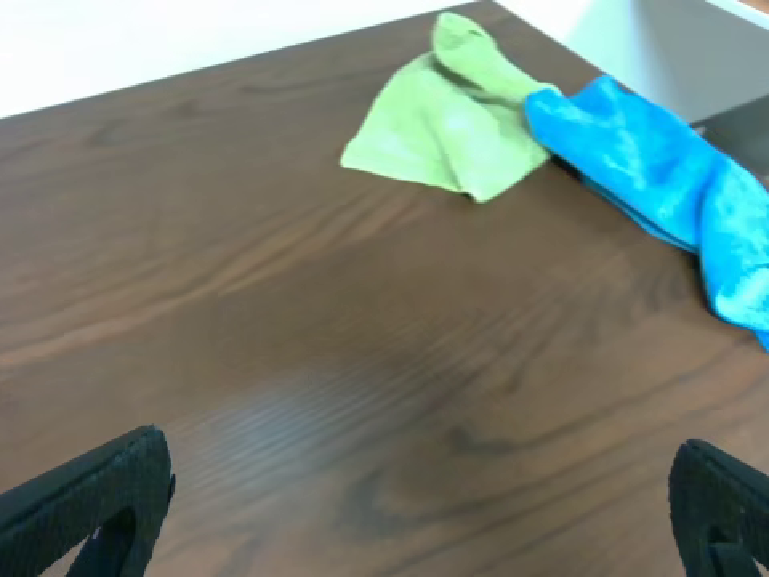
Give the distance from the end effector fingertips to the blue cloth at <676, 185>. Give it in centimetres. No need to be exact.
41
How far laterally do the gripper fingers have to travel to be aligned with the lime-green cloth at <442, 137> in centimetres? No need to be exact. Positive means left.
-2
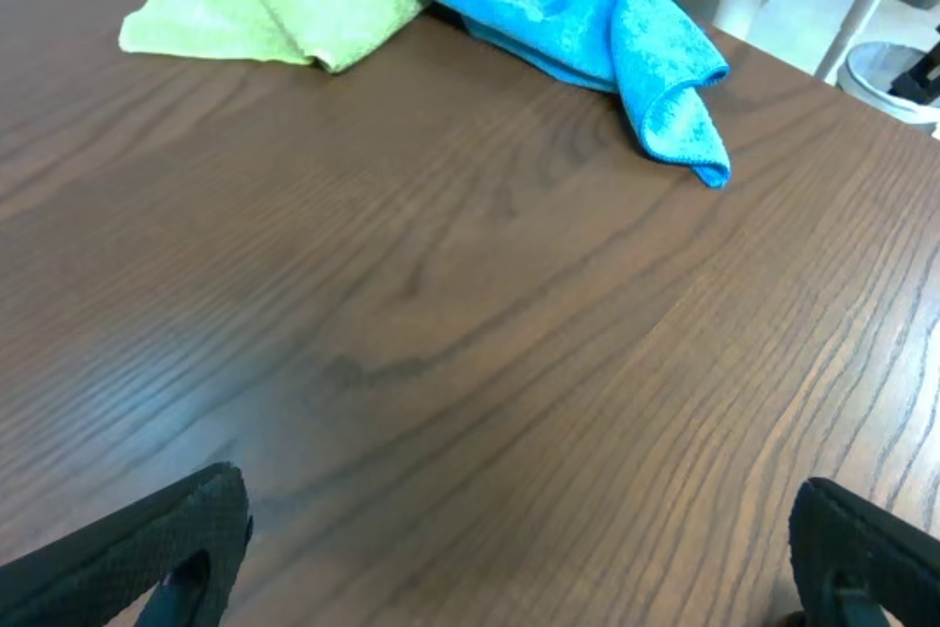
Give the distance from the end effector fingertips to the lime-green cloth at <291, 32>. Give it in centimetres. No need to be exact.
37
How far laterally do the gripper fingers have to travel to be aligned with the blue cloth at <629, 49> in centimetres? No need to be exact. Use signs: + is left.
-7
